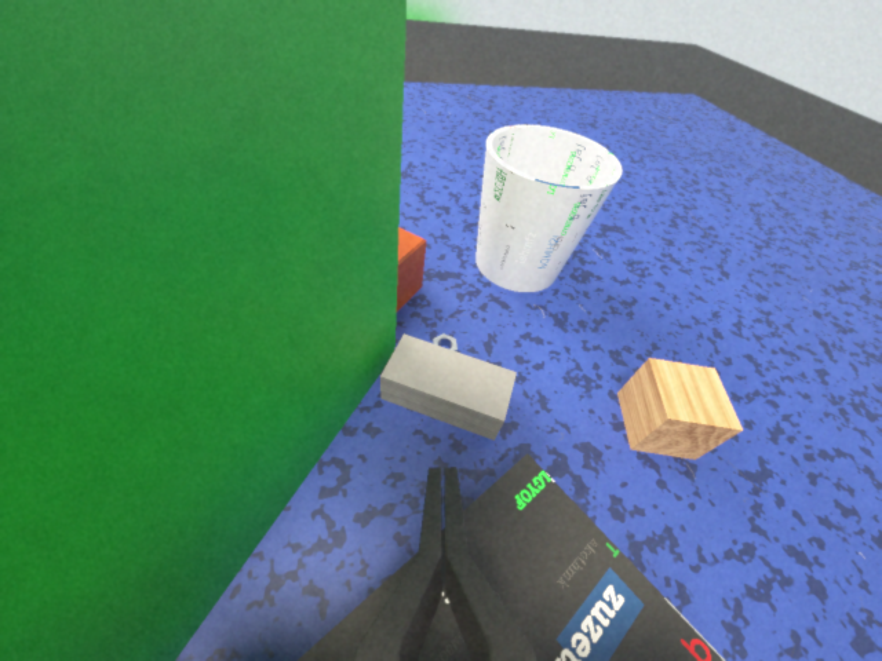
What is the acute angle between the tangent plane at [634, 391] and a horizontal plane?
90°
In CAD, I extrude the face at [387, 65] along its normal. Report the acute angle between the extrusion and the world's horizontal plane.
0°
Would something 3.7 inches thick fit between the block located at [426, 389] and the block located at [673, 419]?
No
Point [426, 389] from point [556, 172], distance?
7.0 inches
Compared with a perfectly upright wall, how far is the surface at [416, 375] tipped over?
90°
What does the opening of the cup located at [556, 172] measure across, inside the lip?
2.8 inches
